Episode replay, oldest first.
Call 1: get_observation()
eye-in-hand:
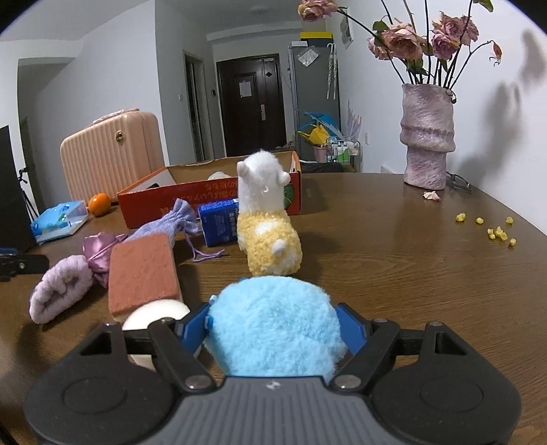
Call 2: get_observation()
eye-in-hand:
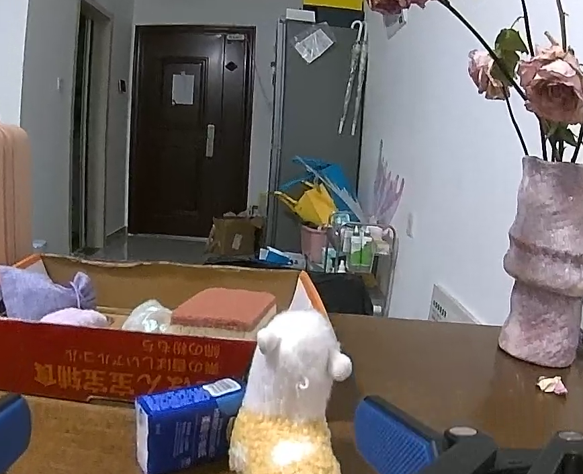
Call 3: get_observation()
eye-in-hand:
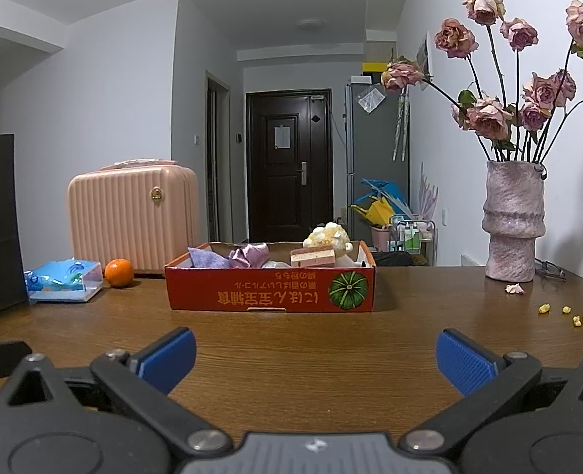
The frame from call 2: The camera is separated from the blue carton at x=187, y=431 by 292 millimetres.
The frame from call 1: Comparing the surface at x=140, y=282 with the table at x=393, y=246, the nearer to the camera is the surface at x=140, y=282.
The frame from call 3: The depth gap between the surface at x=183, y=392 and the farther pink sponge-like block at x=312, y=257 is 244 millimetres.
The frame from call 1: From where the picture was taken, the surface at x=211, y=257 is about 307 millimetres away.
